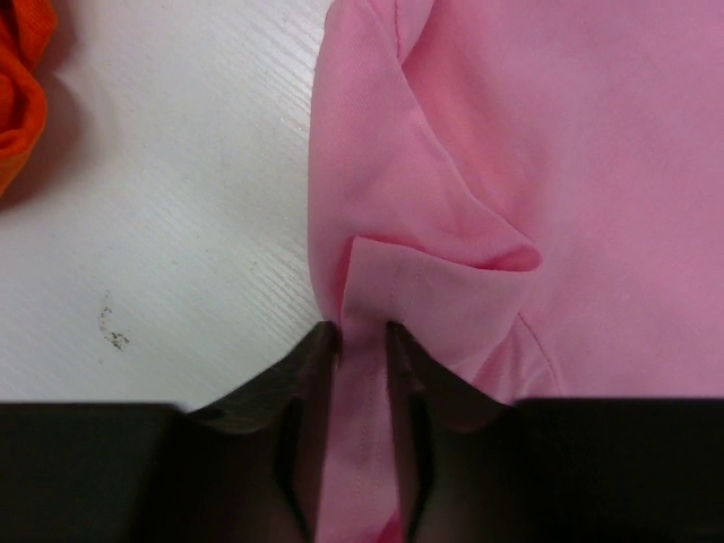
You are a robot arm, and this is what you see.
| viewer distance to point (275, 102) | 151 millimeters |
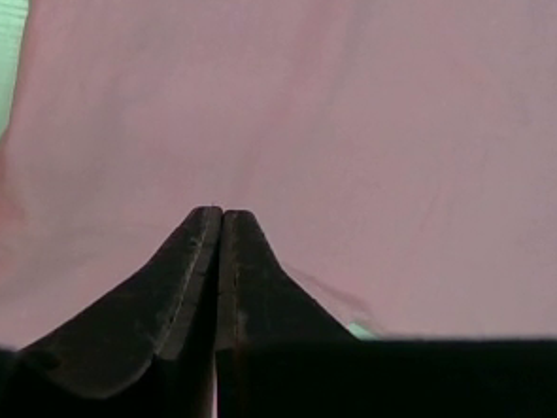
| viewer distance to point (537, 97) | 403 millimeters |
